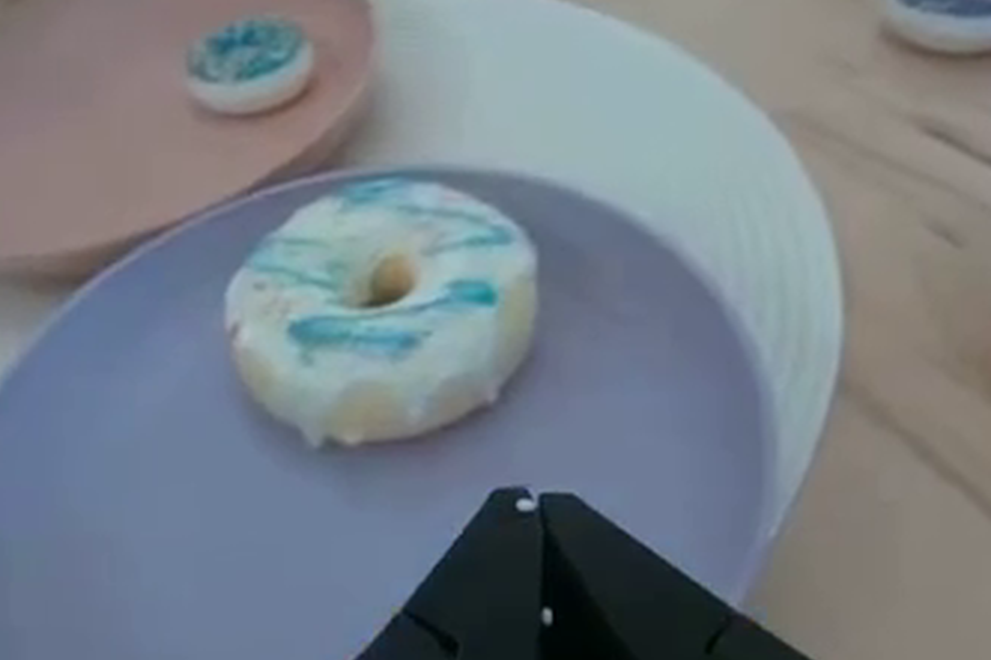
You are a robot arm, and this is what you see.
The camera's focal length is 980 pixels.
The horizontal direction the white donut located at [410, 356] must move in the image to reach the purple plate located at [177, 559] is left.
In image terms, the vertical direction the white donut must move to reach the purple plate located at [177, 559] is down.
